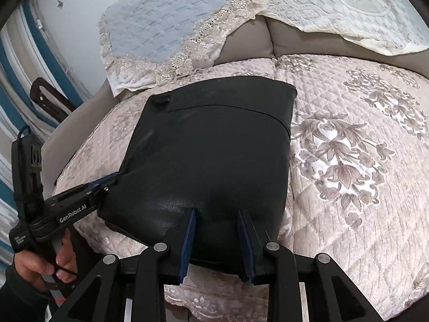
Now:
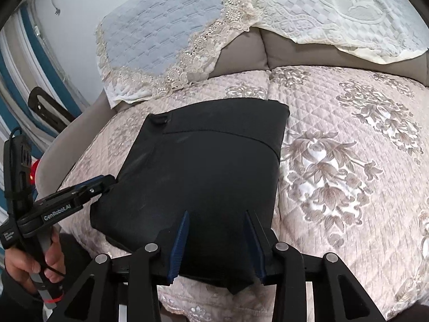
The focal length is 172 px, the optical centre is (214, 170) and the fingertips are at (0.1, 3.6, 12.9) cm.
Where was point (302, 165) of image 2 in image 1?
[314, 143]
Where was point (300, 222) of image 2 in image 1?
[315, 200]
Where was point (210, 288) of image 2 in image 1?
[217, 276]
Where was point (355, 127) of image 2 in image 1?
[364, 110]
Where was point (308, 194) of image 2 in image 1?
[322, 172]
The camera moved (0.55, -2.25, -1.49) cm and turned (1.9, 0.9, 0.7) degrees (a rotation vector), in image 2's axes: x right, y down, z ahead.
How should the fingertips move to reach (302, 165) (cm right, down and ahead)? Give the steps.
Match in image 1: (314, 143)
Lens distortion: too large to triangulate
Depth by eye ≈ 21.0 cm
Right of the camera ≈ 11.9 cm
Down from the camera ≈ -0.7 cm
From the fingertips = (right, down, depth) - fingertips = (11.9, -0.7, 21.0) - (0.1, 3.6, 12.9) = (11.8, -4.3, 8.1) cm
Between the fingers? no
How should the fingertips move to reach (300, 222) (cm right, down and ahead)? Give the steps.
Match in image 1: (315, 200)
Lens distortion: too large to triangulate
Depth by eye ≈ 16.3 cm
Right of the camera ≈ 9.3 cm
Down from the camera ≈ 5.6 cm
From the fingertips = (right, down, depth) - fingertips = (9.3, 5.6, 16.3) - (0.1, 3.6, 12.9) = (9.2, 2.0, 3.4) cm
Between the fingers? no
